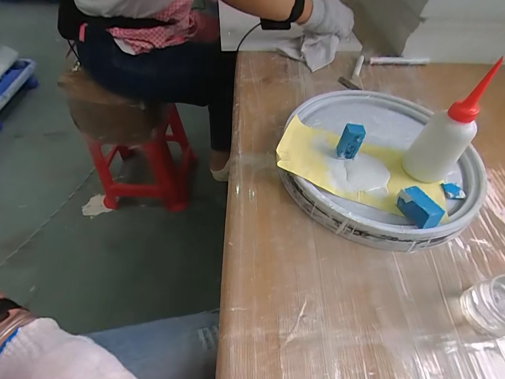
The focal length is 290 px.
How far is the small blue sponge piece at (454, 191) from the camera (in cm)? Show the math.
Opposite edges: (440, 184), (465, 197)
True size ~ 3.9 cm
Size in the image = sqrt((465 - 440)**2 + (197 - 184)**2) = 28 px
Distance = focal length * true size / size in the image = 290 * 3.9 / 28 = 40.4 cm
